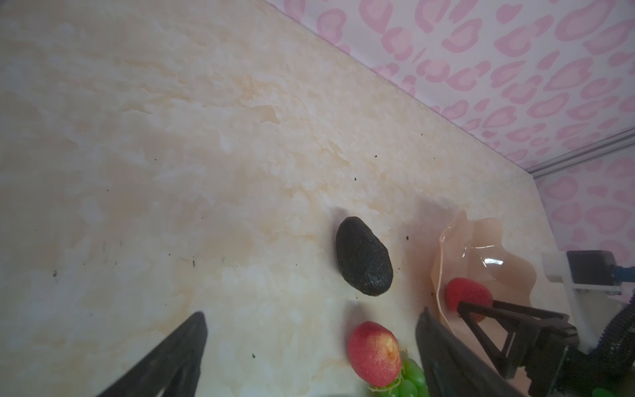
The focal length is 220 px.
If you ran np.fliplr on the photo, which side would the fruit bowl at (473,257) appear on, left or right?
left
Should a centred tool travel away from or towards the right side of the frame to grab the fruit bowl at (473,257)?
towards
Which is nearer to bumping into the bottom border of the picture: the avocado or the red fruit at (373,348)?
the red fruit
